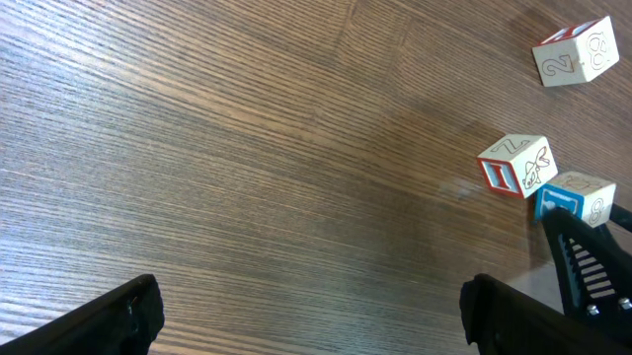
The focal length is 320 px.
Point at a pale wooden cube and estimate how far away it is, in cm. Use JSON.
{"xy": [516, 162], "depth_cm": 19.7}
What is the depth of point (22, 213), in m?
0.156
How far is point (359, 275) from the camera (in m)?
0.215
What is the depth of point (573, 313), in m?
0.205
